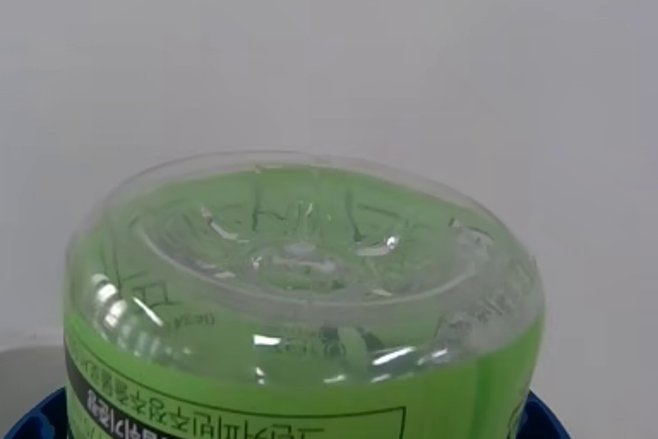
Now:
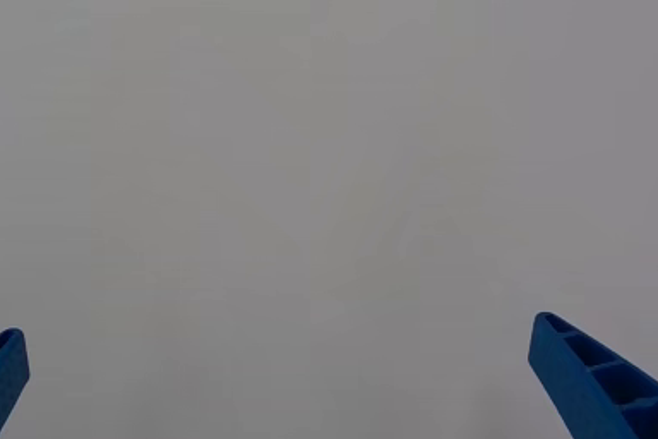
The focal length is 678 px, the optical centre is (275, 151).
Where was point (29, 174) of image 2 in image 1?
[117, 59]
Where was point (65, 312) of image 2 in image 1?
[154, 147]
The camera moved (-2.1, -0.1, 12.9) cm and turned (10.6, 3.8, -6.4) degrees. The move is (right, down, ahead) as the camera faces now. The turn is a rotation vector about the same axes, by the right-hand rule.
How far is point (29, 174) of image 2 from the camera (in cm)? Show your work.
In image 1: (117, 59)
Lens distortion: small
With the camera's turn undone = (117, 59) rotated by (-10.6, -3.8, 6.4) degrees = (75, 165)
Shift in x = 75 - 29 = 46 px
Pixels from centre = 75 - 275 = -200 px
Depth = (focal length · move right - pixels from centre · move ahead) / shift = (678 · (-2.1) - (-200) · 12.9) / 46 = (-1423.8 - (-2580)) / 46 = 1156.2 / 46 = 25.1 cm
